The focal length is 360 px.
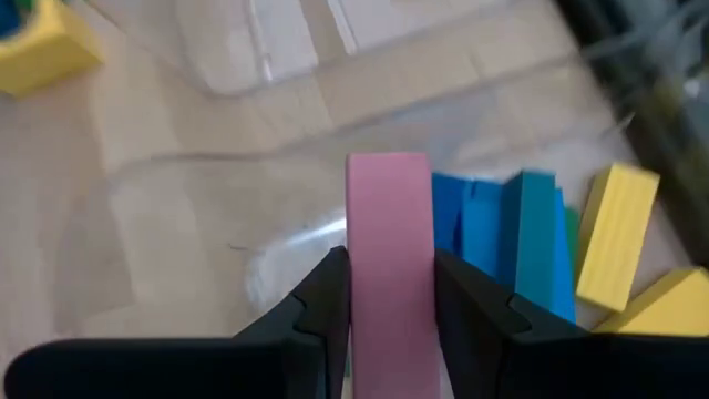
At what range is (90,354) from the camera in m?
0.036

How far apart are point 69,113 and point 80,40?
0.149 feet

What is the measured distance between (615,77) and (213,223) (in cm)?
24.5

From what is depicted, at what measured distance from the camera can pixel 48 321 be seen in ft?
0.656

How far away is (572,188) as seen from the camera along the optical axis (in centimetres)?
20.1

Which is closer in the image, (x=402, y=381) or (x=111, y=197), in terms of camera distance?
(x=402, y=381)

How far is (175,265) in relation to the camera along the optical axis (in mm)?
203

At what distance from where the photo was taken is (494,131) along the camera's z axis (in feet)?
0.690

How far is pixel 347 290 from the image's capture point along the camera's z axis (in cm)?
8.6

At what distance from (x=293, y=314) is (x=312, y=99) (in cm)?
17.5

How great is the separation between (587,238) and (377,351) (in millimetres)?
144

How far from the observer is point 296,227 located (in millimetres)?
204

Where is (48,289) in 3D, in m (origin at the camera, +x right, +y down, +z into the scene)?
(-0.176, 0.051, 0.203)

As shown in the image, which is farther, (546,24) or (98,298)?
(546,24)

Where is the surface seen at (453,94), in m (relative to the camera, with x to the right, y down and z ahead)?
(0.058, -0.063, 0.216)

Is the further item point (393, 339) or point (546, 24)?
point (546, 24)

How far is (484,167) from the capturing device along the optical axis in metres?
0.207

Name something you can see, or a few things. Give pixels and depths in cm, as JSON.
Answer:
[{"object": "pink block", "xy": [387, 222], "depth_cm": 9.7}]
